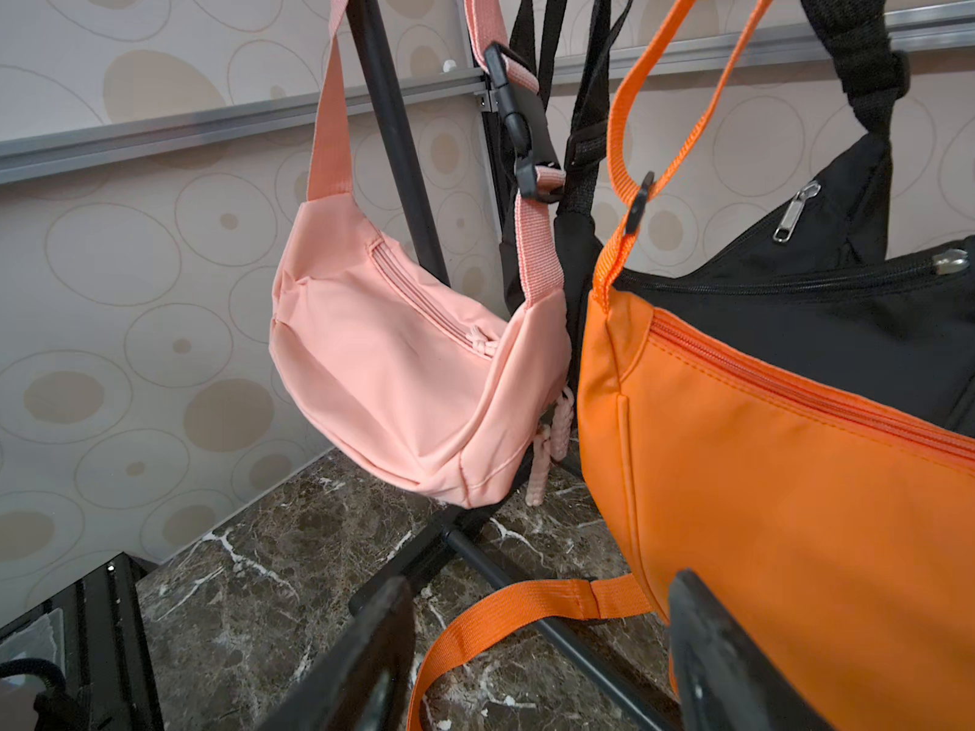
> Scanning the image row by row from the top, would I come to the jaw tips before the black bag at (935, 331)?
Nope
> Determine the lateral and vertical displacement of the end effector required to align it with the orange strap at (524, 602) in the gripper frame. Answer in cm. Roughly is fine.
Left 2 centimetres; down 29 centimetres
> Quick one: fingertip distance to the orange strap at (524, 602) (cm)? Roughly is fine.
35 centimetres
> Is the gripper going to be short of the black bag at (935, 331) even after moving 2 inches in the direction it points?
Yep
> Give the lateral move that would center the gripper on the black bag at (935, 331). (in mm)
Right 190 millimetres
